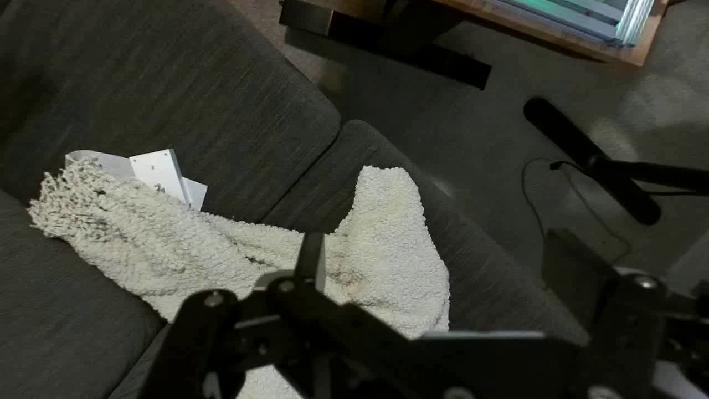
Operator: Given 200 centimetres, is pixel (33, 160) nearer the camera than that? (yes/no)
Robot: yes
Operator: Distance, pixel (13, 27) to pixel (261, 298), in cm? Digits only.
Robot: 100.2
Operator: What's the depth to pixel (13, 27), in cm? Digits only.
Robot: 79.1
